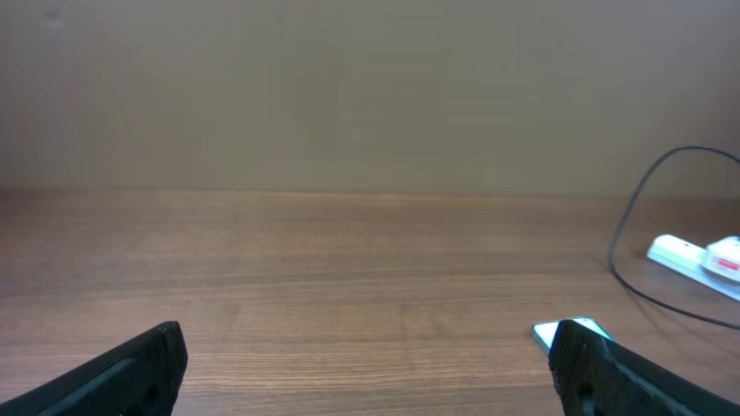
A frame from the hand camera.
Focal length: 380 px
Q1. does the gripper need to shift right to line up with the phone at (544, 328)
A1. yes

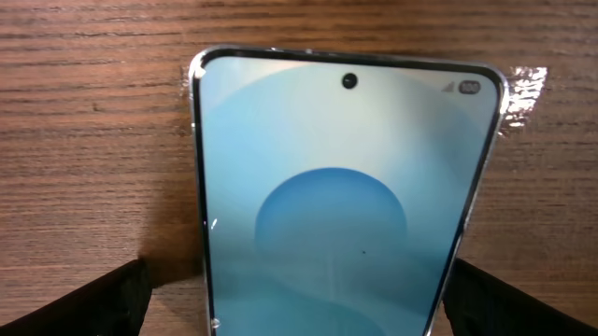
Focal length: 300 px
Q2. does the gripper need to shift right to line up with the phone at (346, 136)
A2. yes

